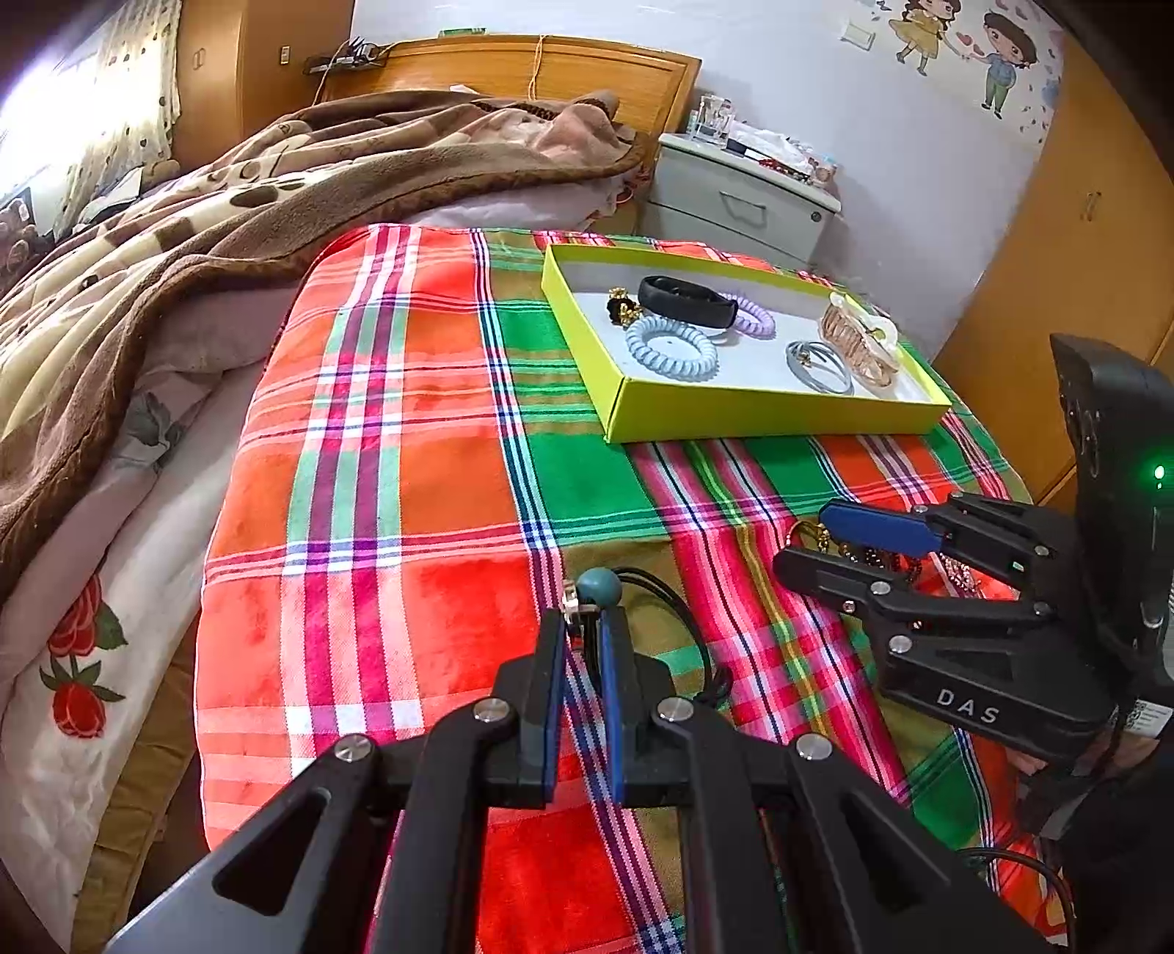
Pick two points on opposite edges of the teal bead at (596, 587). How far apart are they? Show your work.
Real size ≈ 1.2 cm
Edges: (576, 587), (621, 587)
Size in the image = 621 - 576 = 45 px
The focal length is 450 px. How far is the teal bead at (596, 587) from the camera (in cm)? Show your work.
Distance from the camera = focal length * real size / size in the image = 450 * 1.2 / 45 = 12.0 cm
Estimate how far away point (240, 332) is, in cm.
28.7
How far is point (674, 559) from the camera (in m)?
0.161
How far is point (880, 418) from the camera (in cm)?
22.9
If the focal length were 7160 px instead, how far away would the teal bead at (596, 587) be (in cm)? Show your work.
Distance from the camera = focal length * real size / size in the image = 7160 * 1.2 / 45 = 190.9 cm
